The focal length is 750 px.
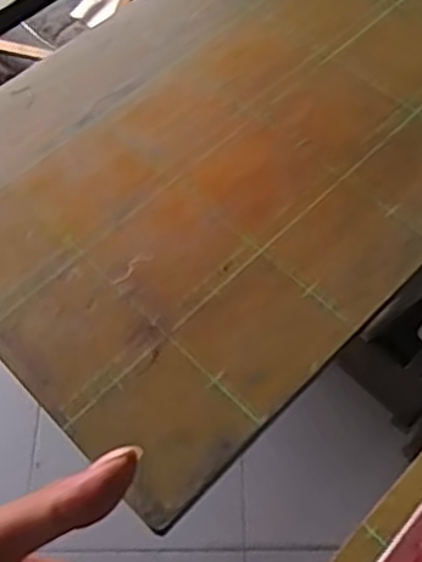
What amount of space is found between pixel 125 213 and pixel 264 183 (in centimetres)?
12.3

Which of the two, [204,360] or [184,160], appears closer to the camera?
[204,360]

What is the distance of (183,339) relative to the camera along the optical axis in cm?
57.4

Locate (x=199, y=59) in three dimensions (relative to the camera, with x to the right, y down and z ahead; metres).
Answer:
(-0.012, -0.219, 0.724)

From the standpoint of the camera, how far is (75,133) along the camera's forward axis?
26.80 inches

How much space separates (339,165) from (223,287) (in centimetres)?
15.8

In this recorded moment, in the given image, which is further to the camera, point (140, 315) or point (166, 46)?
point (166, 46)

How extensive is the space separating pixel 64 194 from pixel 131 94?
0.127 m

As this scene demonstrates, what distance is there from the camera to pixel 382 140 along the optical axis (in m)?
0.661

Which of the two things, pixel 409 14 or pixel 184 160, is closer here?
pixel 184 160

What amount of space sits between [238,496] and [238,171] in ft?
2.966

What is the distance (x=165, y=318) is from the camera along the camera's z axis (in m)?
0.583

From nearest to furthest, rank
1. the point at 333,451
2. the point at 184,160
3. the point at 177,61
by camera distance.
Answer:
1. the point at 184,160
2. the point at 177,61
3. the point at 333,451

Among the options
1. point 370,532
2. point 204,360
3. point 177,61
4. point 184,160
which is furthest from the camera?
point 177,61

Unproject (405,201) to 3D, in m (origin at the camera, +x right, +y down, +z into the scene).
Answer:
(0.164, -0.067, 0.628)

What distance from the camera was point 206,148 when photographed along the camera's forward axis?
66.5 centimetres

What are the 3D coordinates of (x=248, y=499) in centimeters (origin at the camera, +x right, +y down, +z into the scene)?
(6.8, 39.4, 140.9)

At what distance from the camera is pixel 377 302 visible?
0.587 m

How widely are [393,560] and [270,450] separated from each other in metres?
0.933

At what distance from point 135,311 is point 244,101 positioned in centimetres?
23.3

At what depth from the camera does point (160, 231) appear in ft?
2.058

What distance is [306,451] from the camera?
1.381 metres

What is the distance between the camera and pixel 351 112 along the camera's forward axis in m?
0.677
